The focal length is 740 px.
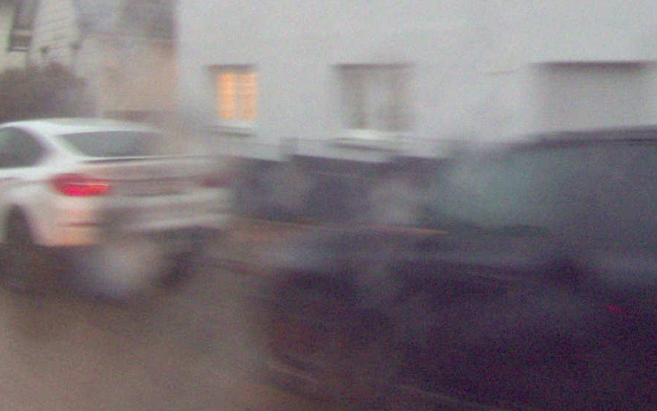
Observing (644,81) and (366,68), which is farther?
(366,68)

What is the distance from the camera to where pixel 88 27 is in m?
18.5

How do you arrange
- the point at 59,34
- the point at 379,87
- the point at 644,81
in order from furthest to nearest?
the point at 59,34 → the point at 379,87 → the point at 644,81

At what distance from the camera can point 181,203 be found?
7.34m

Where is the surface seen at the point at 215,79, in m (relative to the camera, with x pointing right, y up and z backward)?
(-1.89, 2.12, -12.82)

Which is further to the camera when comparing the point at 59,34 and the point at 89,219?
the point at 59,34

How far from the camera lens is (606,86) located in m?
7.09

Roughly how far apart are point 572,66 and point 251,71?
599cm

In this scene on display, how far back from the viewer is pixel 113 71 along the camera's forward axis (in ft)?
62.6

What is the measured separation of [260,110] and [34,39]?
592 inches

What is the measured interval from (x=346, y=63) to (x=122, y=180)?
12.9ft

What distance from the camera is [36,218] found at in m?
6.95

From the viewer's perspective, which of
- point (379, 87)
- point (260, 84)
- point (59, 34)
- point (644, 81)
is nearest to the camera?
point (644, 81)

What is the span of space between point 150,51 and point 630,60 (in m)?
14.9

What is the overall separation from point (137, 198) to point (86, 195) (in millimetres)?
434

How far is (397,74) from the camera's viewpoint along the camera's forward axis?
31.0 feet

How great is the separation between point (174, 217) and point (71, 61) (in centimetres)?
1498

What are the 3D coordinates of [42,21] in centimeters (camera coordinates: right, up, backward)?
(-840, 538, -2292)

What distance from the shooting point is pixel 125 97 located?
19.3m

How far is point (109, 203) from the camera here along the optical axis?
22.9 ft

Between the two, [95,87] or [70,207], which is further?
[95,87]

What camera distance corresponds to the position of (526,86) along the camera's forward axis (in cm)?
769

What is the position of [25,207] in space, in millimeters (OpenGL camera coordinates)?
(-2646, 19, -7070)
